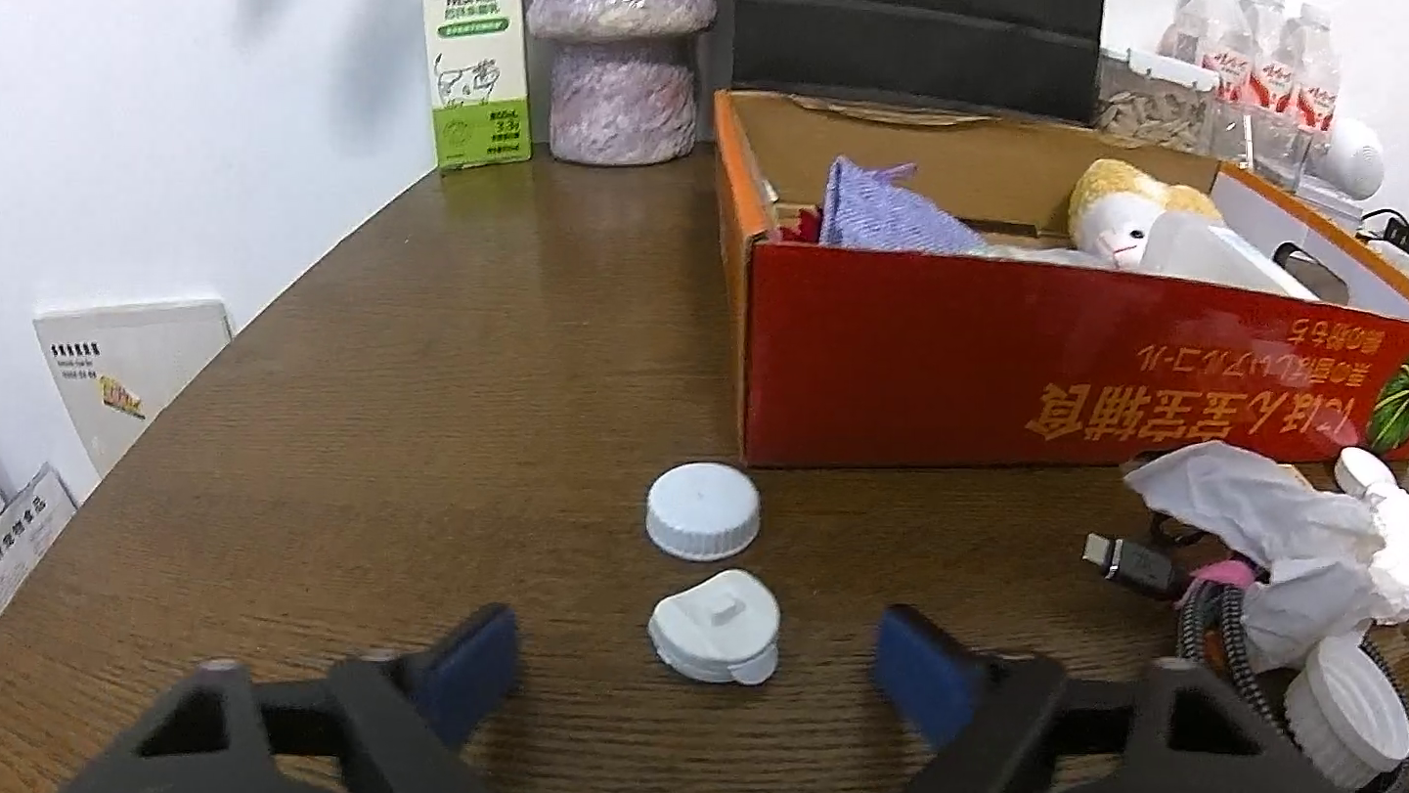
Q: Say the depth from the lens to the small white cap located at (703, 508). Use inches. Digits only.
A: 7.5
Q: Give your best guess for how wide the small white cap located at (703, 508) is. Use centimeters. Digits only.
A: 2.9
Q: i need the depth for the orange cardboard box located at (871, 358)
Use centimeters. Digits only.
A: 19.2
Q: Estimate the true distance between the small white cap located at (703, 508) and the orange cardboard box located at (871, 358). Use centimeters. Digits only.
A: 6.0
